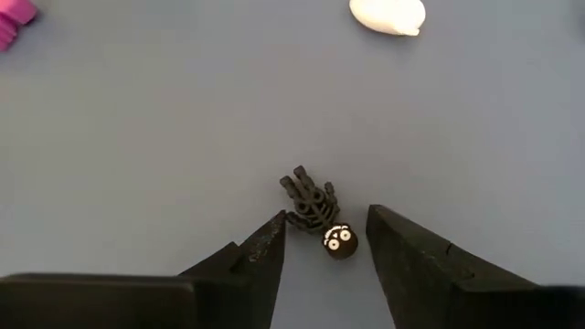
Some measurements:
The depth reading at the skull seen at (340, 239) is nine centimetres.
